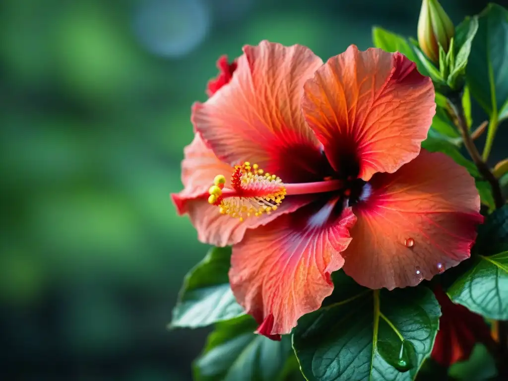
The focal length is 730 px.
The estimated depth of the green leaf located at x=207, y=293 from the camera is thirty-two centimetres.
